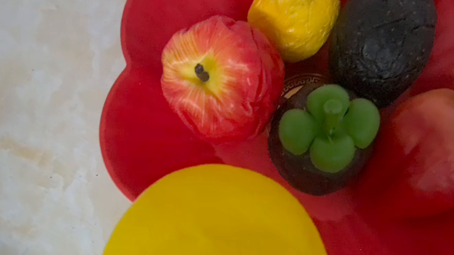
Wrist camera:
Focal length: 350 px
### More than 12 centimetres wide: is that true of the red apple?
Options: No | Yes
No

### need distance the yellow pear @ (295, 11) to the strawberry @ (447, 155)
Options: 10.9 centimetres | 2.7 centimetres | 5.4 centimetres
10.9 centimetres

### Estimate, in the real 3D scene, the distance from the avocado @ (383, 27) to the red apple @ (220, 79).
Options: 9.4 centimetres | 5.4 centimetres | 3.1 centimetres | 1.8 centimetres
9.4 centimetres

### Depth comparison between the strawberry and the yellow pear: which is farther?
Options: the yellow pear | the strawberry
the yellow pear

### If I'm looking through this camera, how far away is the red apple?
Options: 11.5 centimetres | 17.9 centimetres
17.9 centimetres

